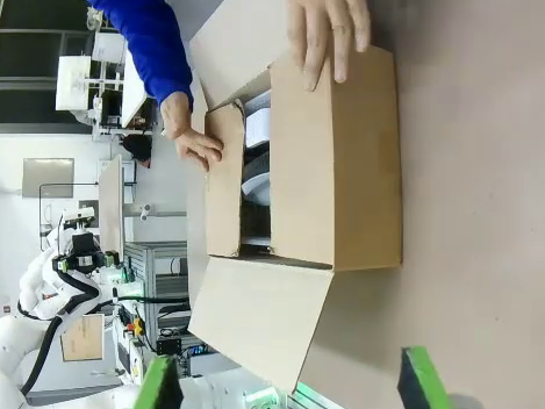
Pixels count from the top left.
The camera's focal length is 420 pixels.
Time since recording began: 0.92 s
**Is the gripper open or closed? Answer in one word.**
Open

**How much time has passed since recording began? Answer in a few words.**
0.92 s

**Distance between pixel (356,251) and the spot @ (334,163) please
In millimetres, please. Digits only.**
90

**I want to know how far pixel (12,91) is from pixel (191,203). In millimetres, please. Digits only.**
5318

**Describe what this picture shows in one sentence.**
Seen sideways from a gripper's camera, a person's hands hold an open cardboard box with items inside on a table, with a white robot arm and lab equipment in the background.

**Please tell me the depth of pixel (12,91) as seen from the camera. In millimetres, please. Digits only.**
4891

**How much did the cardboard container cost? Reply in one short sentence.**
The photo can't show what it cost.

